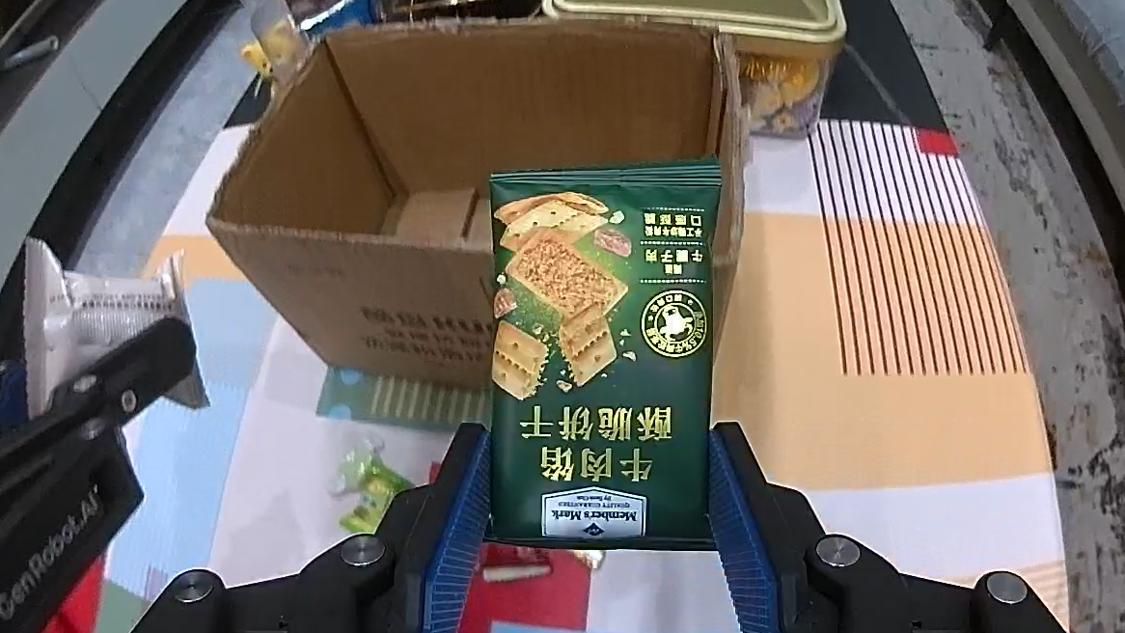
Q1. which way does the green packet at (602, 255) need to move to get to the cardboard box at (350, 207)? left or right?
A1. Left

Q2. Can you tell whether the green packet is farther from the camera or closer to it than the cardboard box at (350, 207)?
A2. Closer

Q3. Please say whether the green packet is too wide for gripper fingers that open to 2 centimetres.
A3. Yes

